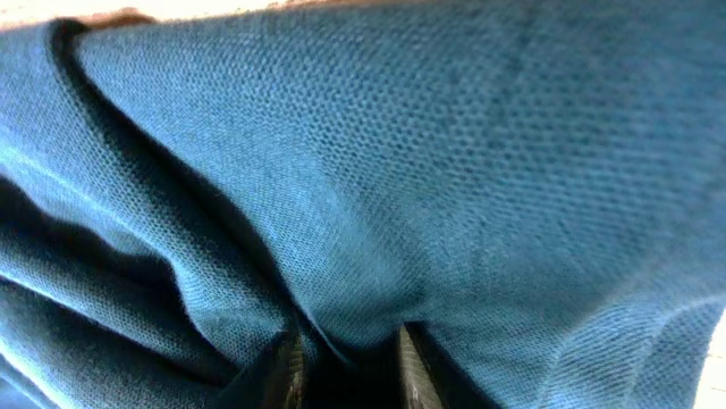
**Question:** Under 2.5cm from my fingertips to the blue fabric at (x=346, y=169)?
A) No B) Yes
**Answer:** A) No

